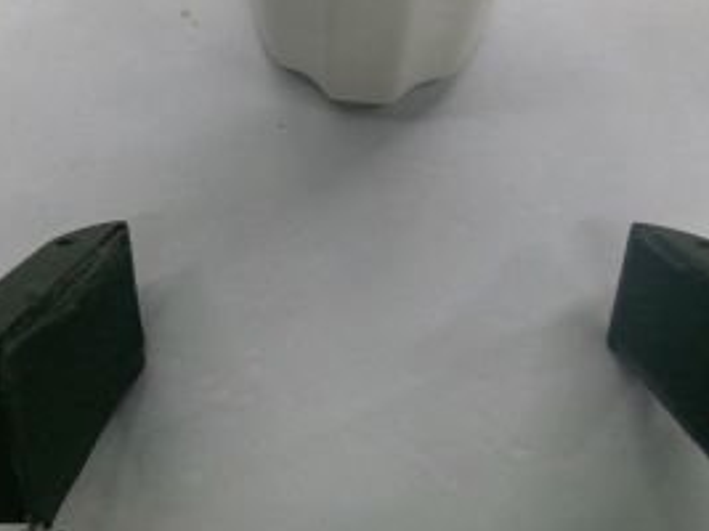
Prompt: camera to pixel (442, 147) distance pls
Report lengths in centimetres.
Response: ~12.0 cm.

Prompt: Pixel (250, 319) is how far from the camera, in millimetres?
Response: ~104 mm.

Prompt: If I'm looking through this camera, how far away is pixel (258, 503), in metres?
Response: ~0.092 m.

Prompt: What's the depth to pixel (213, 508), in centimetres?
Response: ~9.1 cm.

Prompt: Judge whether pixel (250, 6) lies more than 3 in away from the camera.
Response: Yes.

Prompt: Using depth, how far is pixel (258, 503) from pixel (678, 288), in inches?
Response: ~2.8 in.

